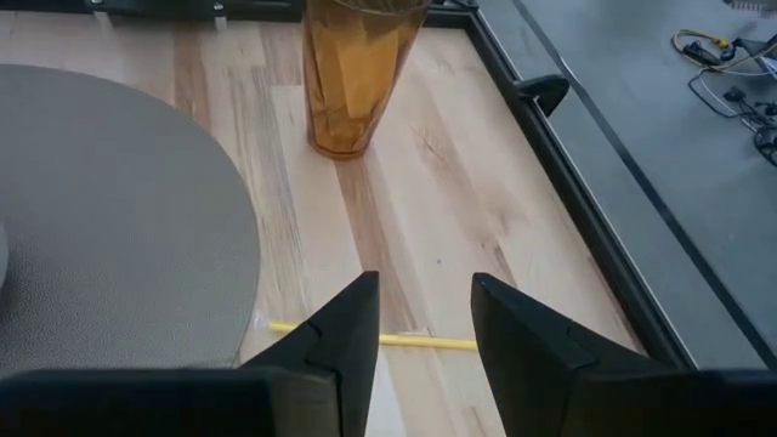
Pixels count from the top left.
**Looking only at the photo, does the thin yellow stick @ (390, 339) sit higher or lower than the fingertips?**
lower

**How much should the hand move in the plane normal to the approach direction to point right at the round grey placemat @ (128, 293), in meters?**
0.198 m to the left, then 0.091 m down

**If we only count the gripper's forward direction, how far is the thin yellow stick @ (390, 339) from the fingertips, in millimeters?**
159 mm

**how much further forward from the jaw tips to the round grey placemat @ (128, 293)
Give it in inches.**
5.9 in

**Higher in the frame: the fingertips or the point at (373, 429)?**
the fingertips

